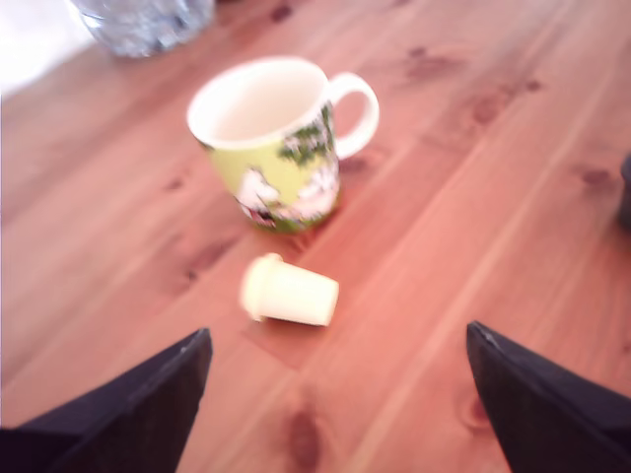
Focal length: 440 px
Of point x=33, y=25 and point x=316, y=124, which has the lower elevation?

It's point x=33, y=25.

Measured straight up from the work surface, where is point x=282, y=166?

Its height is 5.8 cm.

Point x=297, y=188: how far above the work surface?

Its height is 3.8 cm.

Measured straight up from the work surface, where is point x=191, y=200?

Its height is 0.0 cm.

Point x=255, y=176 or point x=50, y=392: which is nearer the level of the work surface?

Point x=50, y=392 is lower.

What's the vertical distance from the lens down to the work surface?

The camera is at 21.0 cm.

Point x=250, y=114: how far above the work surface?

It's 5.3 cm up.

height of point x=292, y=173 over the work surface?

It's 5.1 cm up.

